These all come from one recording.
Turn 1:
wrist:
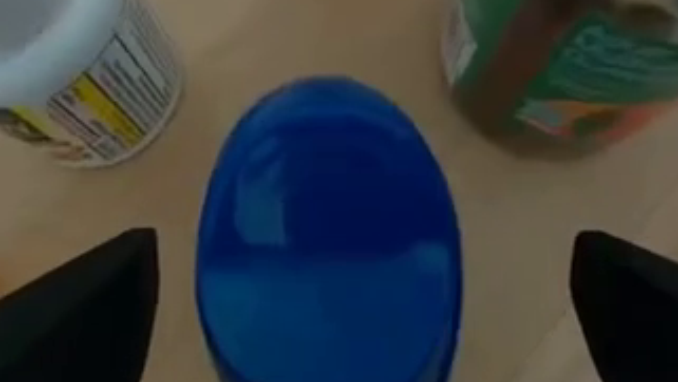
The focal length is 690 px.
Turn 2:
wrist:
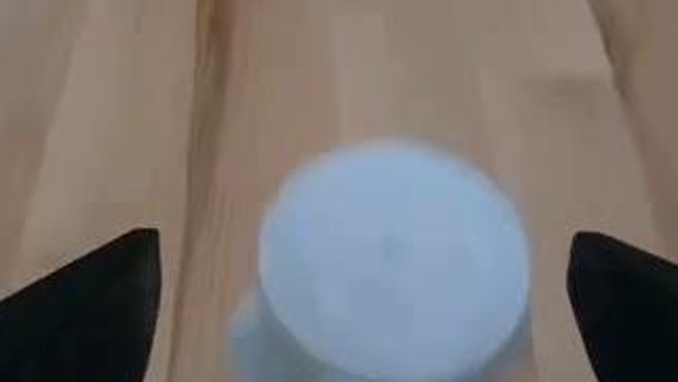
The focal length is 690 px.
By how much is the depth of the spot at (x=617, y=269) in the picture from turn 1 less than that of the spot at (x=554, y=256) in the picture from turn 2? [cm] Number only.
10.2

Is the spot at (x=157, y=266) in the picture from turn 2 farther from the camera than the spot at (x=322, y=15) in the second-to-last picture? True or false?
False

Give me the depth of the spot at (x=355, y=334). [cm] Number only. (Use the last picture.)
9.2

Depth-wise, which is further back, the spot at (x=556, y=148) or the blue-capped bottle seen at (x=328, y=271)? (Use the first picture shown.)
spot at (x=556, y=148)

